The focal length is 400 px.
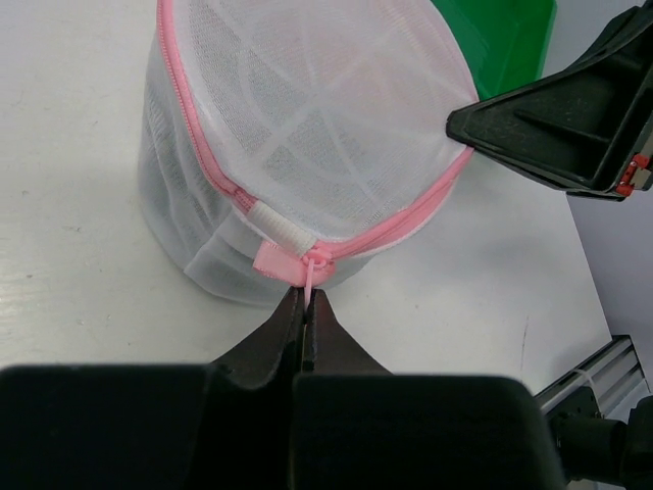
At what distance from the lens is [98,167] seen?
0.250 meters

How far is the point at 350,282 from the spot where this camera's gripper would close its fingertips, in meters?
0.196

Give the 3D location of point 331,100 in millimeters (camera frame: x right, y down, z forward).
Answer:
(3, -66, 180)

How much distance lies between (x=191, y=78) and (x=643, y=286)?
716 millimetres

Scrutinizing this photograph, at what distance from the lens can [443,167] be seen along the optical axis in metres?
0.209

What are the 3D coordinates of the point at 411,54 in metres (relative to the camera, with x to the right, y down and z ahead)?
(0.047, -0.104, 0.213)

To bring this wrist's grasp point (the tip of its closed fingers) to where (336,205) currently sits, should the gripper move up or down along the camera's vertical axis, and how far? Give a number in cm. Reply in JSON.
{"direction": "up", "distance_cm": 3.5}

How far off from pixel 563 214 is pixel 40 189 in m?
0.657

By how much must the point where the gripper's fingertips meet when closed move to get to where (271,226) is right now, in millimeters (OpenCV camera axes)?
(-13, -25, -8)

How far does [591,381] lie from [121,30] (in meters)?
0.646

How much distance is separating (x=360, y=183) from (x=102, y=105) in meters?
0.194

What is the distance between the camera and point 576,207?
657 millimetres

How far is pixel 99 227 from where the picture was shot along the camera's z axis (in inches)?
9.57

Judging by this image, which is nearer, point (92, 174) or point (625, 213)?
point (92, 174)

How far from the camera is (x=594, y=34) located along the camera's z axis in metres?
0.613

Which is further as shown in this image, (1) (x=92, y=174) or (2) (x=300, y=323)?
(1) (x=92, y=174)

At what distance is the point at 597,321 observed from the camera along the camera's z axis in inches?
23.30

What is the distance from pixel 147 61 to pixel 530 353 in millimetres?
490

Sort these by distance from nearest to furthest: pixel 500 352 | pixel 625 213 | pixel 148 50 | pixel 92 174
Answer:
pixel 92 174 → pixel 148 50 → pixel 500 352 → pixel 625 213

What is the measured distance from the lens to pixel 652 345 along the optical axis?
24.00 inches

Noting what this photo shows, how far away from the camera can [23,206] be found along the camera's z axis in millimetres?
223

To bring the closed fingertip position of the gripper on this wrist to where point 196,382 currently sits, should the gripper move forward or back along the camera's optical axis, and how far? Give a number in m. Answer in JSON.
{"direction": "back", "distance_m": 0.116}

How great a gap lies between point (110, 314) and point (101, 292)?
1.4cm

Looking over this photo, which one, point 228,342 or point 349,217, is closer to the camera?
point 349,217

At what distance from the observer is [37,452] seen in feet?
0.097

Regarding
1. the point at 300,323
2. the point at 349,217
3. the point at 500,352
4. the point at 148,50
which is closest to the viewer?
the point at 300,323

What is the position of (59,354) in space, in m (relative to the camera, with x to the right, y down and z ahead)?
(-0.146, 0.059, 0.217)
